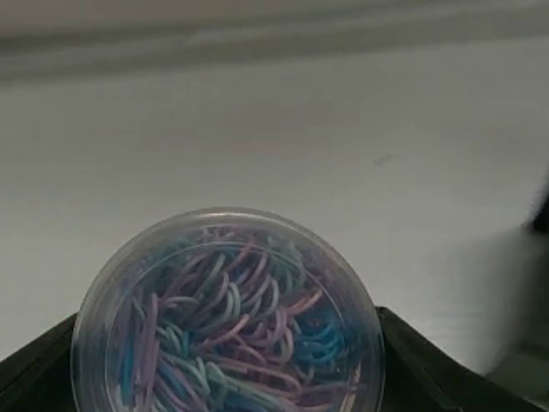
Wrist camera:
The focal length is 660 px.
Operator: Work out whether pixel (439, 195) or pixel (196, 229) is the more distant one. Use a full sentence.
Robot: Of pixel (439, 195) and pixel (196, 229), the one sitting further away is pixel (439, 195).
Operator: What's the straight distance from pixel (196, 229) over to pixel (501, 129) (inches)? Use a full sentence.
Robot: Going straight from pixel (196, 229) to pixel (501, 129) covers 13.8 inches.
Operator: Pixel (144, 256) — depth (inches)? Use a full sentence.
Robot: In camera coordinates, pixel (144, 256) has a depth of 5.3 inches.
